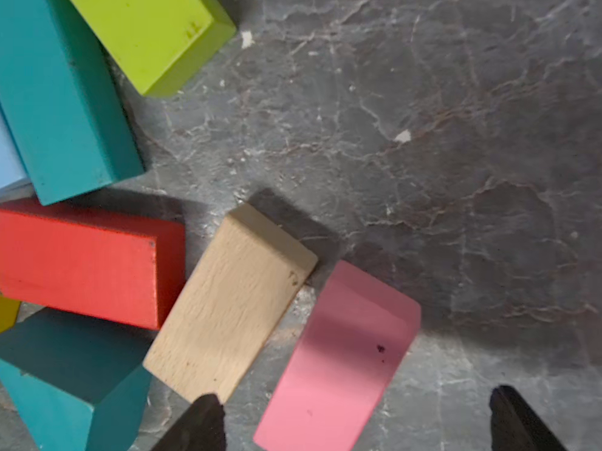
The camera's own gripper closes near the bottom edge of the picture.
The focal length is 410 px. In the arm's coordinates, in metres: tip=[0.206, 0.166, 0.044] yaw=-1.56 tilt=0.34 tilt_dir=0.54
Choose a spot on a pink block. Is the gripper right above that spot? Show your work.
Pink block: pixel (361, 329)
Spot straight below the gripper: (369, 374)
Error right in the image ~ -0.003 m
Error up in the image ~ 0.013 m
Image right, in the arm's axes = (cos(yaw), sin(yaw)) = (cos(-1.56), sin(-1.56)) = (0.011, -1.000)
Image up, in the arm's axes = (-sin(yaw), cos(yaw)) = (1.000, 0.011)
Move = error right * image right + error up * image up = -0.003 * (0.011, -1.000) + 0.013 * (1.000, 0.011) = (0.013, 0.003) m
Goal = tip + move = (0.206, 0.166) + (0.013, 0.003) = (0.219, 0.169) m
Distance to move = sqrt(0.013**2 + 0.003**2) = 0.013 m
Lined up (within 0.02 m)? 0.013 < 0.02, so yes
